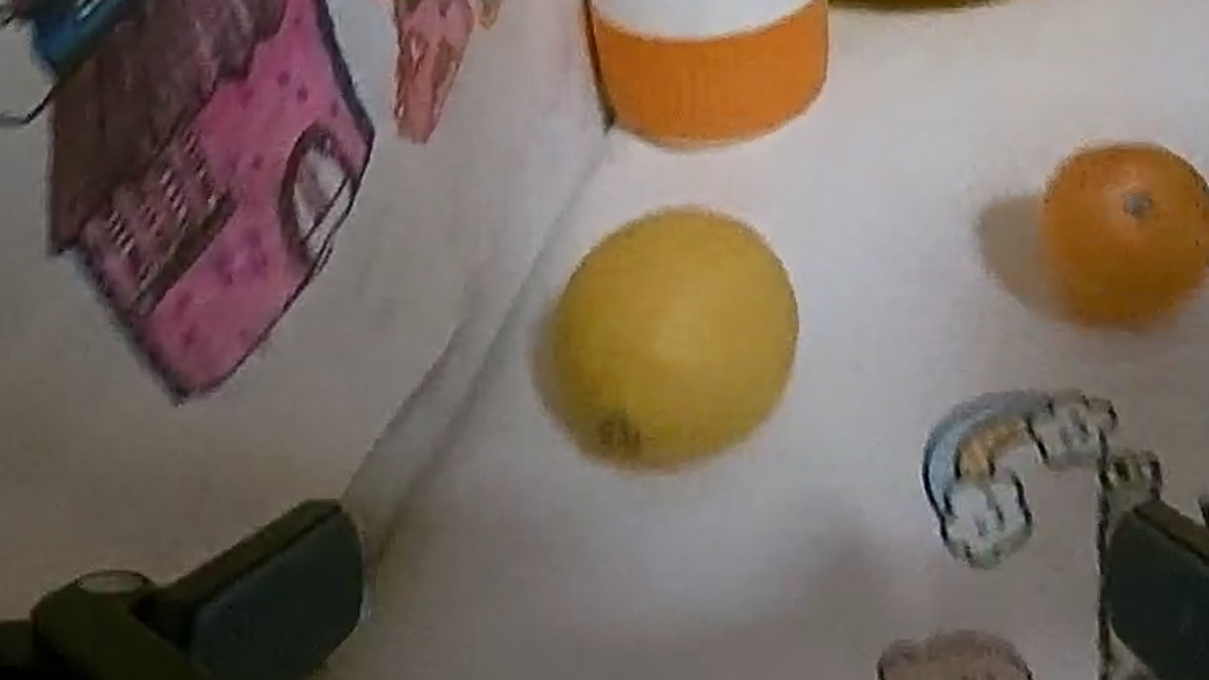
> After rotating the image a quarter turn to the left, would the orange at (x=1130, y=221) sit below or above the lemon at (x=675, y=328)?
Above.
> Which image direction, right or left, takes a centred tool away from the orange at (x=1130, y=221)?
Left.
